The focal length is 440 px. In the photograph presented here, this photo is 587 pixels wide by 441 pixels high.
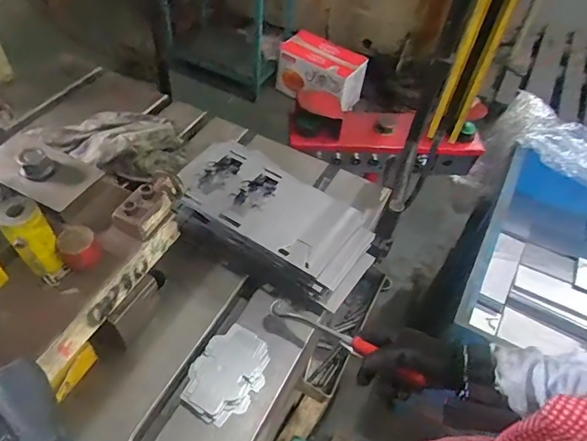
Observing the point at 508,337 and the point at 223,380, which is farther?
the point at 508,337

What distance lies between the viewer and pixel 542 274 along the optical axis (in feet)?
4.83

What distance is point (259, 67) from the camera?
271.3cm

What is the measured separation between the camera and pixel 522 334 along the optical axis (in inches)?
54.71

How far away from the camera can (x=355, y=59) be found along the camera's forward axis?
262.5cm

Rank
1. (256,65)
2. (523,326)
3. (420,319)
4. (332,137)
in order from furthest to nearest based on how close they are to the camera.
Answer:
(256,65), (420,319), (523,326), (332,137)

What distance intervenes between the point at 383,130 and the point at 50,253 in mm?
1040

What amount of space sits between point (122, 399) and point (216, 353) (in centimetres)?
12.8

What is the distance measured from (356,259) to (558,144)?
46.50 inches

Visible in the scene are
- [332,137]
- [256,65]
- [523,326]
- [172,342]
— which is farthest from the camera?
[256,65]

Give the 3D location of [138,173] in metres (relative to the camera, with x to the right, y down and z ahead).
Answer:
(-0.274, -0.083, 0.778)

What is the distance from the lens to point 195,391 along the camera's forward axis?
21.63 inches

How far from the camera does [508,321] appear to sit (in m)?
1.40

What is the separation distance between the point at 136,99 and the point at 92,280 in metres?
0.58

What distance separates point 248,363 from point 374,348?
0.17 metres

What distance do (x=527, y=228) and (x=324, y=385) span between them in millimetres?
1106

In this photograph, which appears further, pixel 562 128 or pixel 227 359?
pixel 562 128

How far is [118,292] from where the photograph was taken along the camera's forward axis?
0.53 meters

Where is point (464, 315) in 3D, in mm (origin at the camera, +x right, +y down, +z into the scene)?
(432, 238, 1109)

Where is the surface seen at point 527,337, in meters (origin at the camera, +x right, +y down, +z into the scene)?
(0.737, 0.368, 1.385)

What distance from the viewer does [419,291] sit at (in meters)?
1.90

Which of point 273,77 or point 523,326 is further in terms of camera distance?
point 273,77

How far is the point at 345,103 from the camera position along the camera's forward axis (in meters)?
2.62
